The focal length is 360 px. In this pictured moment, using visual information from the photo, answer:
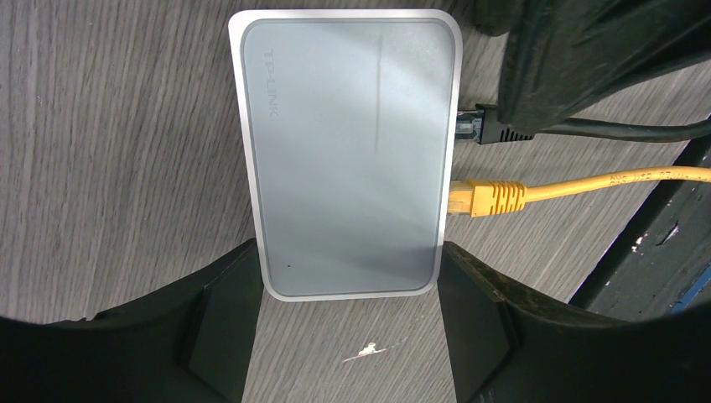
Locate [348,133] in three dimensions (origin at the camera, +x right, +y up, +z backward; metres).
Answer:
(-0.002, 0.022, -0.117)

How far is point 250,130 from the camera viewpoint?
0.115 m

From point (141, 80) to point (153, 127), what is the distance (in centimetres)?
1.6

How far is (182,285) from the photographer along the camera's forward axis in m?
0.095

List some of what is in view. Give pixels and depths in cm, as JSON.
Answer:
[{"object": "white switch", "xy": [348, 151], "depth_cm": 12.0}]

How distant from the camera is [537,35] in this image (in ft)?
0.255

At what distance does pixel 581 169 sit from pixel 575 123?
0.035m

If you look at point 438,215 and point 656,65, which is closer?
point 656,65

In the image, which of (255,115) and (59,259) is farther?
(59,259)

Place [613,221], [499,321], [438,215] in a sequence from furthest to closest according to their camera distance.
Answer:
[613,221]
[438,215]
[499,321]

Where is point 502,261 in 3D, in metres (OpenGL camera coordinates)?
(0.075, -0.030, -0.184)

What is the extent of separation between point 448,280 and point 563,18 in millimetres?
83

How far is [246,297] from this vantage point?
121mm

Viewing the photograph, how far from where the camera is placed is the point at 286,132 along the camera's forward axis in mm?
116

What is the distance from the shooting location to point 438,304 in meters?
0.188

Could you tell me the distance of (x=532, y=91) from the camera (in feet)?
0.300

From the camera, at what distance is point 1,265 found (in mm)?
142

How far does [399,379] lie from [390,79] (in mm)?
170
